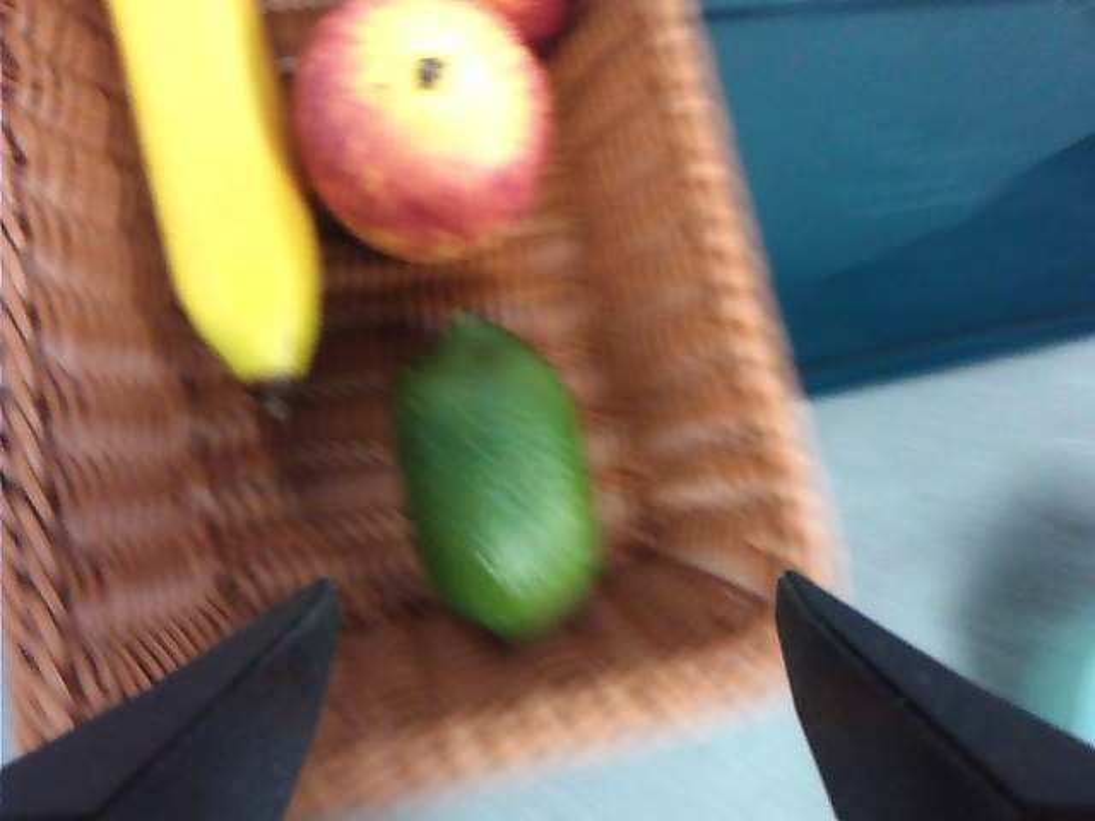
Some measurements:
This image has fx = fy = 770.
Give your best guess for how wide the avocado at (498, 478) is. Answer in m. 0.050 meters
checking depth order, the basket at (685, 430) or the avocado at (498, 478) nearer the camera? the avocado
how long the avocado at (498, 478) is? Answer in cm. 8.9 centimeters
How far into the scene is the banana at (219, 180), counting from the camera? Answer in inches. 8.1 inches
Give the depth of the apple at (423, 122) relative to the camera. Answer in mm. 198 millimeters
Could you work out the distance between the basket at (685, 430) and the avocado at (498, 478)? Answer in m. 0.068 meters
